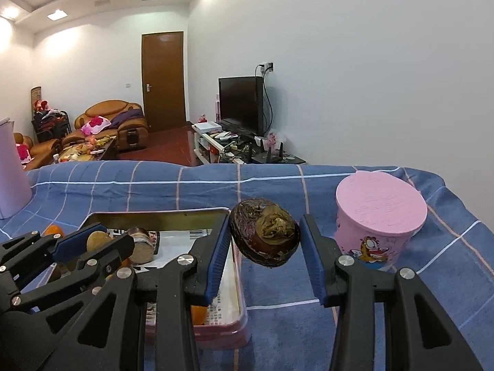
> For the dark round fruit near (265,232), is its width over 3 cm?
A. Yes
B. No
A
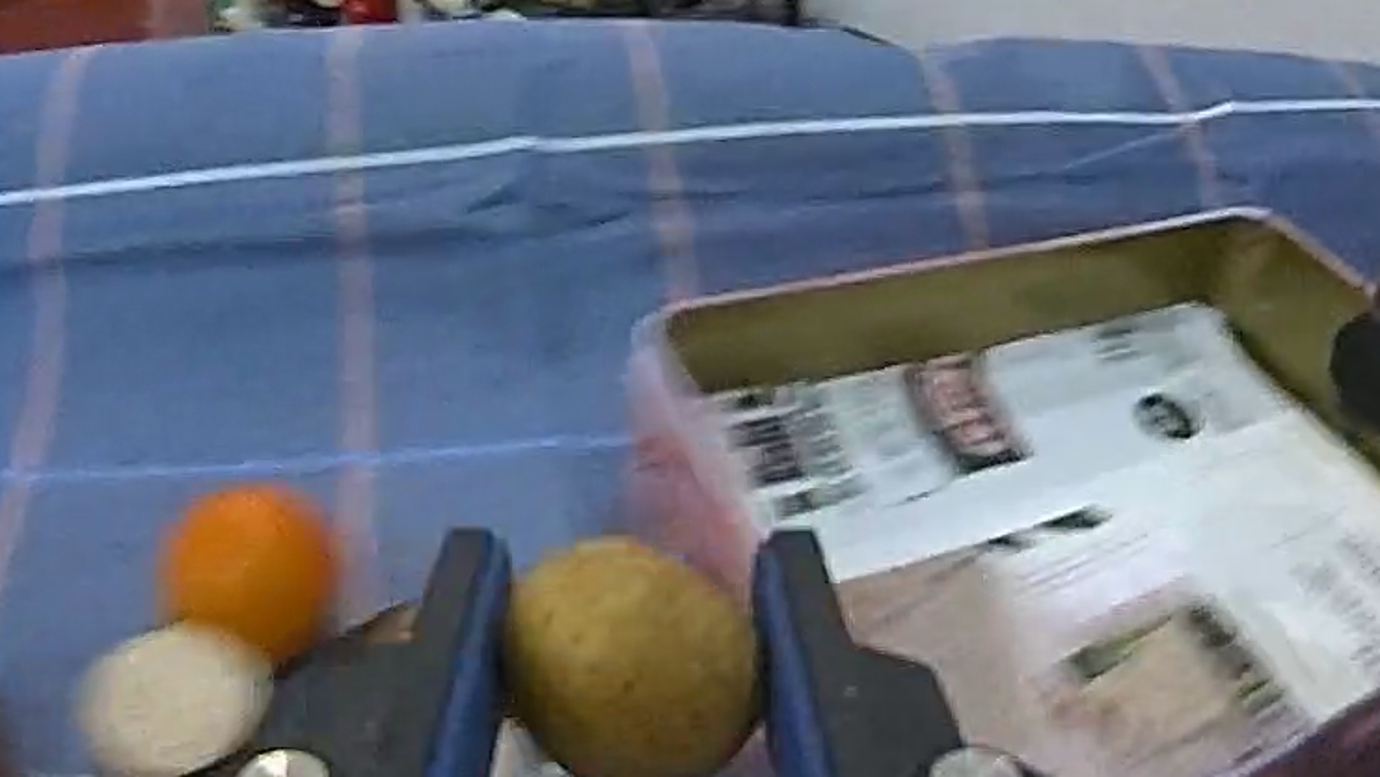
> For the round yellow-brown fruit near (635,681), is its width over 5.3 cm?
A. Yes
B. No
B
